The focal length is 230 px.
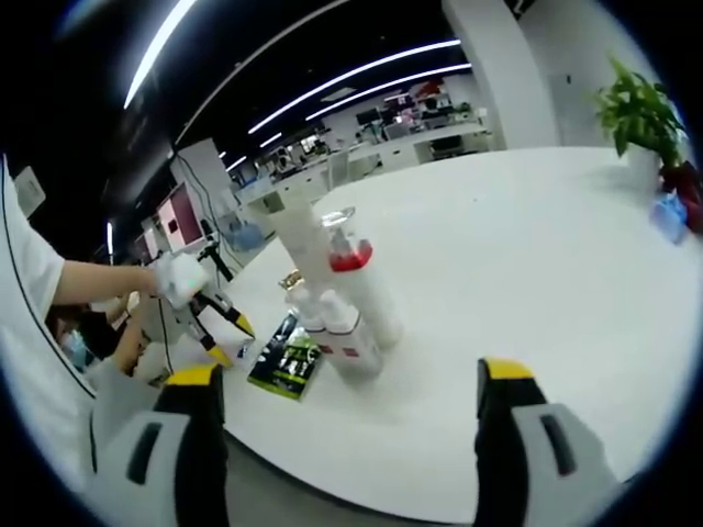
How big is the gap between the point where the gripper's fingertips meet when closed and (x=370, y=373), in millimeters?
129

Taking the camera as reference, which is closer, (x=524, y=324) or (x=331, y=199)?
(x=524, y=324)

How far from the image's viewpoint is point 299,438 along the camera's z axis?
0.191m

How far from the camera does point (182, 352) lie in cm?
42.2

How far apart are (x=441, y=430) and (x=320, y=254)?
0.687 ft

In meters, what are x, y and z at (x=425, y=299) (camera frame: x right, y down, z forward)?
(0.106, 0.052, 0.305)

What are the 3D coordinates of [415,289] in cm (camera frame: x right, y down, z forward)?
(9.8, 4.0, 33.0)

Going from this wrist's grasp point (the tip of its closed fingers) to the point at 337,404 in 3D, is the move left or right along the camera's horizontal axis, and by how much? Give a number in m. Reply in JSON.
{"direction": "left", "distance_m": 0.024}

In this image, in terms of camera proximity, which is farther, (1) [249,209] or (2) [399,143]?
(1) [249,209]

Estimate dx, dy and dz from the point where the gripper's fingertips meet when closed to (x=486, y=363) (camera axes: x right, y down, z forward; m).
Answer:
(0.050, -0.010, -0.045)

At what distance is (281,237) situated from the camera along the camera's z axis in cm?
24.1

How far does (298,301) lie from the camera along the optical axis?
0.686 ft

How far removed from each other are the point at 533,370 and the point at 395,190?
28.69 inches

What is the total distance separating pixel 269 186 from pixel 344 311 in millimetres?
3749

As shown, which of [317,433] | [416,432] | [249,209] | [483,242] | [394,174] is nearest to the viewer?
[416,432]

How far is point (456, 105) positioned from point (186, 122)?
5.584 m

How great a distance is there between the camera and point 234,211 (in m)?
3.626

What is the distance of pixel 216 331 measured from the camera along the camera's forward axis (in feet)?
1.476

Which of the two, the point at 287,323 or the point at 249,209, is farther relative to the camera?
the point at 249,209

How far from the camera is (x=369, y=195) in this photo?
844 millimetres

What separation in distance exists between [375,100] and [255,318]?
5687 mm

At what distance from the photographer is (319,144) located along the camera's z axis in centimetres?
502.8

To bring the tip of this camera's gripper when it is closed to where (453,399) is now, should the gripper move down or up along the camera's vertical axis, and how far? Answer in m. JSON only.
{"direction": "down", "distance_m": 0.075}

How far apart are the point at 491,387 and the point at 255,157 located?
5949 millimetres

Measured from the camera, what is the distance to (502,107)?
5.259ft

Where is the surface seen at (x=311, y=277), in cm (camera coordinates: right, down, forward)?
(-4.2, 1.7, 25.5)

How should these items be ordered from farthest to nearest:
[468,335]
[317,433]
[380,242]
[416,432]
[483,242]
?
[380,242]
[483,242]
[468,335]
[317,433]
[416,432]
